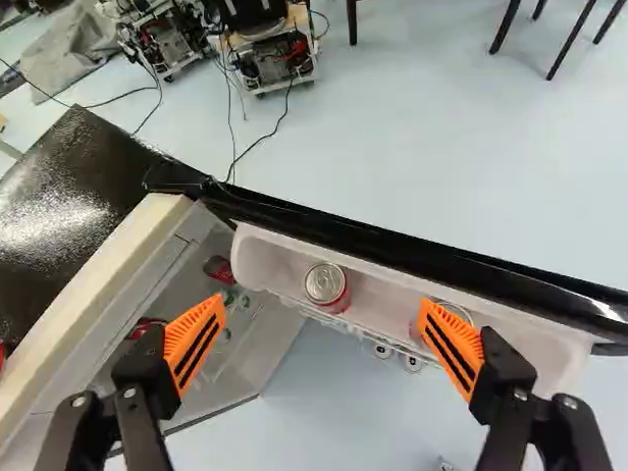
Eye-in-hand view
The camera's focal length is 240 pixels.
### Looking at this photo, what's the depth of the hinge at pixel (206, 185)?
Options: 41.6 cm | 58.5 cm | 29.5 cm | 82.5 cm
29.5 cm

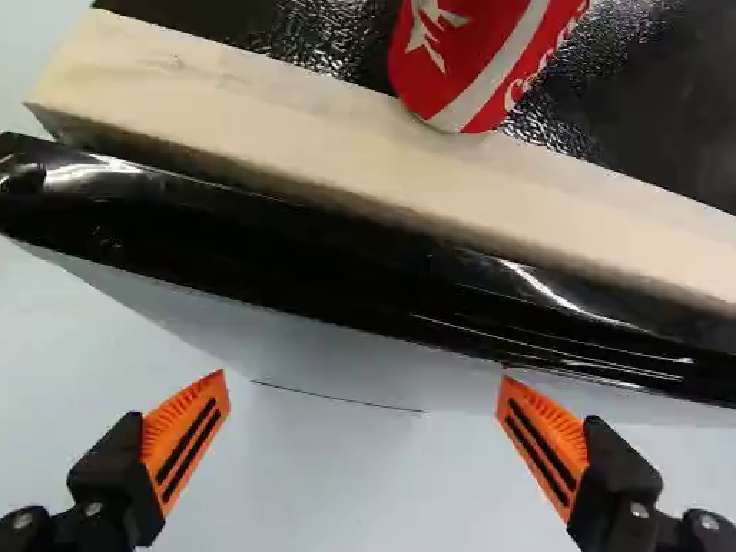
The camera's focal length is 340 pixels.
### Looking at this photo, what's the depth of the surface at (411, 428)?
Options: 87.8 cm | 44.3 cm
87.8 cm

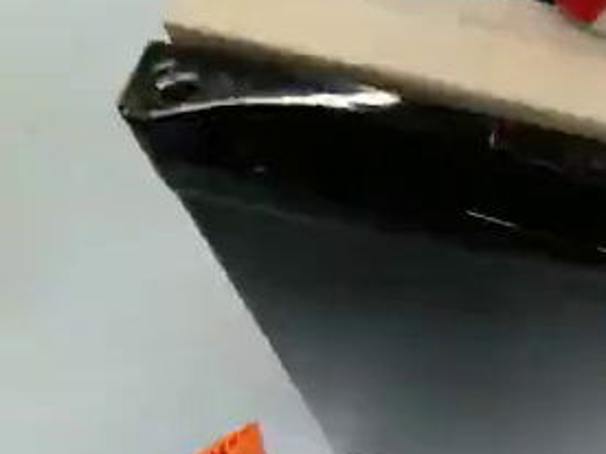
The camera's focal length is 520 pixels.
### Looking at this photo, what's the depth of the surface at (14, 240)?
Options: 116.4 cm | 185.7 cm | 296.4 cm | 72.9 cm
116.4 cm

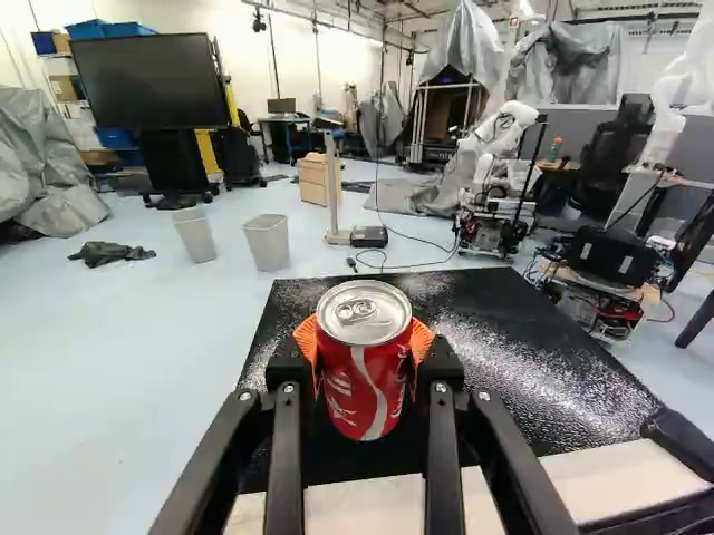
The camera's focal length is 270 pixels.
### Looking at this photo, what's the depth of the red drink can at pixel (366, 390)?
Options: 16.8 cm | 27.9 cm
16.8 cm

